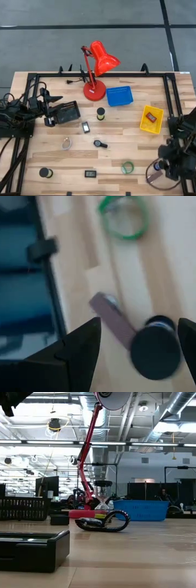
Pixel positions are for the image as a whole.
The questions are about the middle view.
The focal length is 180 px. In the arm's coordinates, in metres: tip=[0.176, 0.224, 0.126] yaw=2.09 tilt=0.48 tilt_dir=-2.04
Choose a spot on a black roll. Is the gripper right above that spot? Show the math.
Black roll: pixel (155, 351)
Going straight down, the gripper lands at: (159, 311)
Error right in the image ≈ 0.006 m (measured parallel to the ground, though from here the point appears left of the landing spot)
Error up in the image ≈ -0.026 m
Image right, in the arm's axes = (cos(yaw), sin(yaw)) = (cos(2.09), sin(2.09)) = (-0.496, 0.868)
Image up, in the arm's axes = (-sin(yaw), cos(yaw)) = (-0.868, -0.496)
Move = error right × image right + error up × image up = 0.006 × (-0.496, 0.868) + (-0.026) × (-0.868, -0.496) = (0.020, 0.018) m
Goal = tip + move = (0.176, 0.224) + (0.020, 0.018) = (0.196, 0.242) m
Length of the move = √(0.020² + 0.018²) = 0.027 m
Lined up (within 0.02 m)? 0.027 ≥ 0.02, so no
